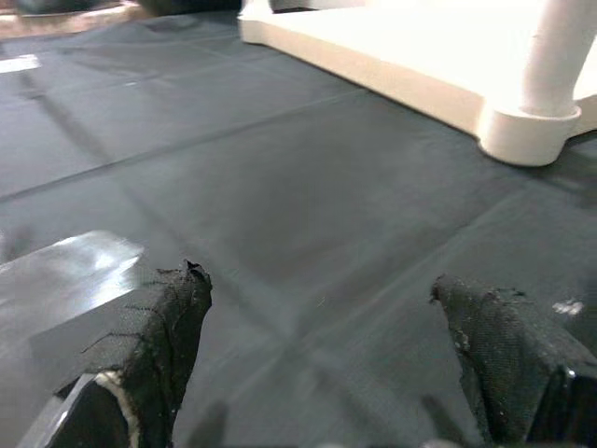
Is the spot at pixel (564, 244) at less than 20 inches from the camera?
yes
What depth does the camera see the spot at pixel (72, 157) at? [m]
0.284 metres
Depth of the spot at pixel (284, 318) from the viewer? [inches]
6.4 inches
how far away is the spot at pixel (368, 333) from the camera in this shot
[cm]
15.5 centimetres
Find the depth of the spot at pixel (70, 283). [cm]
17.9 centimetres
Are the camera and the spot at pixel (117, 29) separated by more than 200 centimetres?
no
